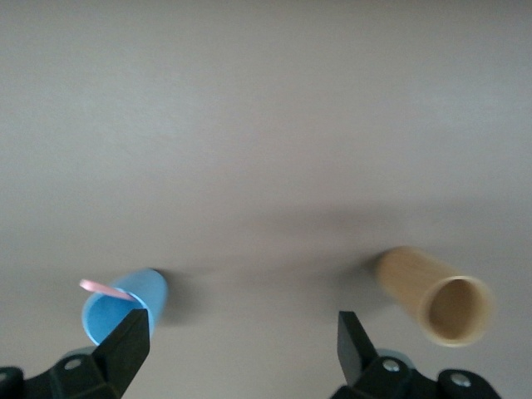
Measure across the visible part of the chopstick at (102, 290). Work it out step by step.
Actual size ≈ 5.9 cm
Edges: (79, 282), (132, 300)
Apparent size = sqrt((132 - 79)^2 + (300 - 282)^2) = 56 px
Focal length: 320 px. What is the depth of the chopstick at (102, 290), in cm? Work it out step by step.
Depth = focal length * actual size / apparent size = 320 * 5.9 / 56 = 33.7 cm
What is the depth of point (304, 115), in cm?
44.1
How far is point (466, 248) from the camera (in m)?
0.474
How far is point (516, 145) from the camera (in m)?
0.454
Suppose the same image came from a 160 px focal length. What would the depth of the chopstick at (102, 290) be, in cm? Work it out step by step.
Depth = focal length * actual size / apparent size = 160 * 5.9 / 56 = 16.9 cm
